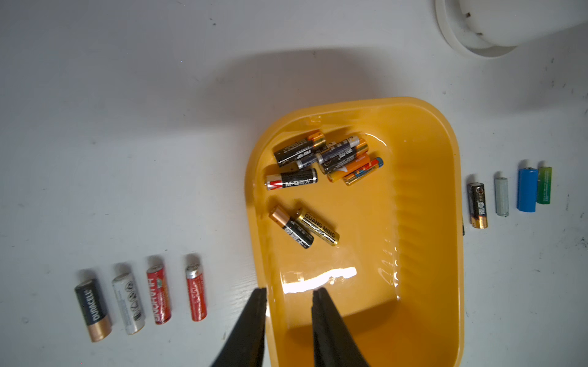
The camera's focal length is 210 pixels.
closer to TCP (the gold battery near <307, 219>/the slim silver battery near <123, 283>): gold battery
gripper lateral delta to the red battery near <156, 272> (millimeters; positive means right): -118
sideways offset of the blue battery near <527, 173> from fingertips (millimeters; count right as positive): 279
remaining TCP advance to the blue battery near <527, 173> (millimeters): 156
